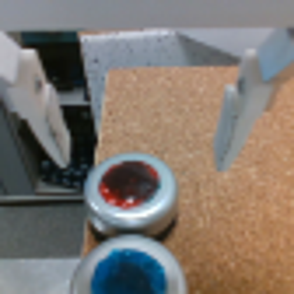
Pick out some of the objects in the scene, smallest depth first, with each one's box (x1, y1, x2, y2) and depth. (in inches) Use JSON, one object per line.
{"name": "silver blue-topped jar", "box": [70, 234, 189, 294], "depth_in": 8.4}
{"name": "silver blue-topped jar", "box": [84, 154, 178, 234], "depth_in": 10.1}

